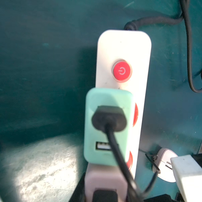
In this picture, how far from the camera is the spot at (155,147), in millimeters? Approximately 223 millimeters.
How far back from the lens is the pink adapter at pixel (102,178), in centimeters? The pink adapter at pixel (102,178) sits about 6.4 centimeters away.
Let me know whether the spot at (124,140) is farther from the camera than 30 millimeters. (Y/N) Y.
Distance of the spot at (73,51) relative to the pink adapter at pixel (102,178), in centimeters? 10.2 centimeters
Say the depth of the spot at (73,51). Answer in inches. That's 4.4 inches.
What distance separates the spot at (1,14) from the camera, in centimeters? I'd say 8.3 centimeters.
